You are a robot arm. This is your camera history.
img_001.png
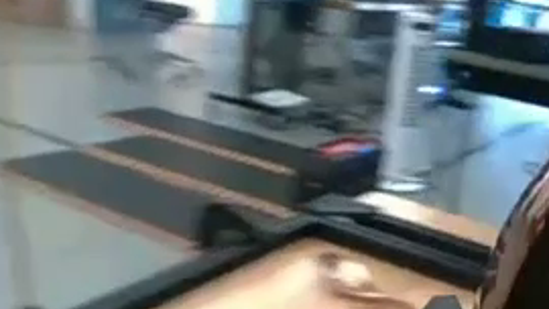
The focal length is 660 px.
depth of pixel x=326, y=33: 4.4 m
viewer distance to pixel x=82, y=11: 5.5 m
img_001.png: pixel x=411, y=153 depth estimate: 3.4 m
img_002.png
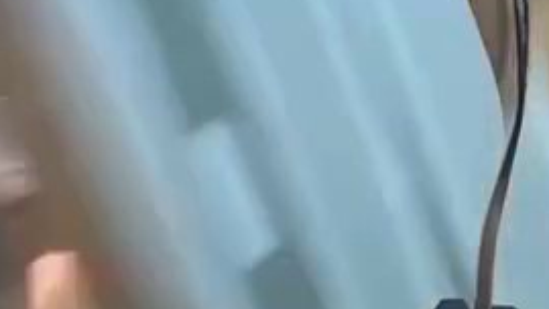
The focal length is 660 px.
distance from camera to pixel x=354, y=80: 0.2 m
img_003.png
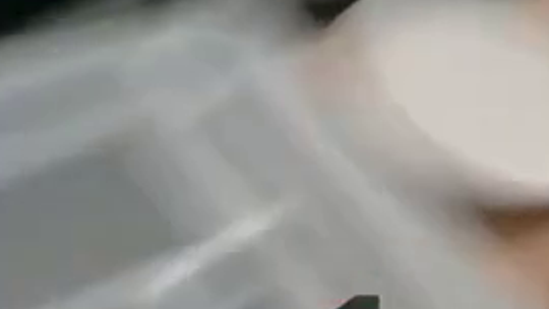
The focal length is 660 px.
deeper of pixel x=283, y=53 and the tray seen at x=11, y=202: Pixel x=283, y=53
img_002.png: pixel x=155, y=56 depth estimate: 0.2 m
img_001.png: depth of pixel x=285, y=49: 4.5 m
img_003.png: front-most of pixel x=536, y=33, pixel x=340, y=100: Pixel x=340, y=100
